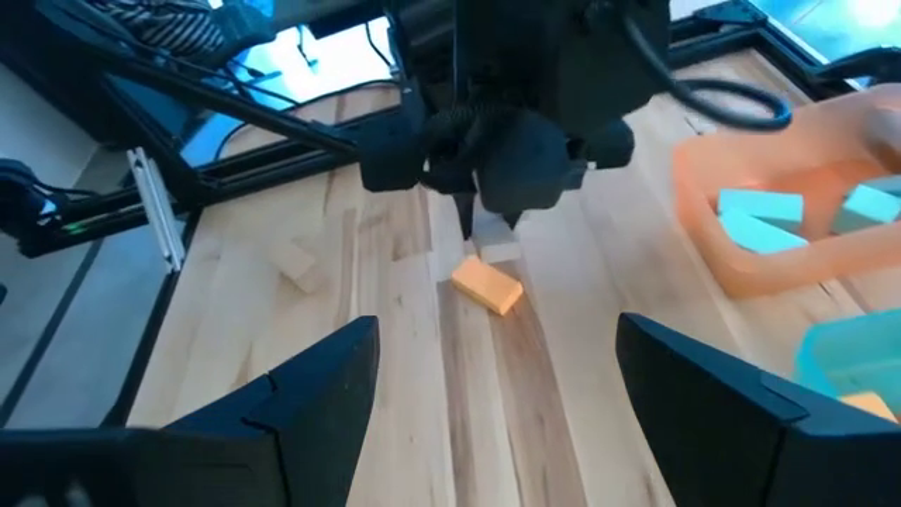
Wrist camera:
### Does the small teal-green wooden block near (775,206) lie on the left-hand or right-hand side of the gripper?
Right.

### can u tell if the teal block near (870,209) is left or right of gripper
Right.

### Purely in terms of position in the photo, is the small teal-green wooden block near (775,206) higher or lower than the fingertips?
Higher.

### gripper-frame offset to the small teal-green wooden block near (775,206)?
24.8 cm to the right; 3.8 cm down; 26.8 cm forward.

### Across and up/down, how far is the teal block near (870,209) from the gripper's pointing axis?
29.9 cm to the right; 3.2 cm down.

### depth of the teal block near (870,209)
34.2 cm.

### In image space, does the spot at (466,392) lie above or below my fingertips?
Below.

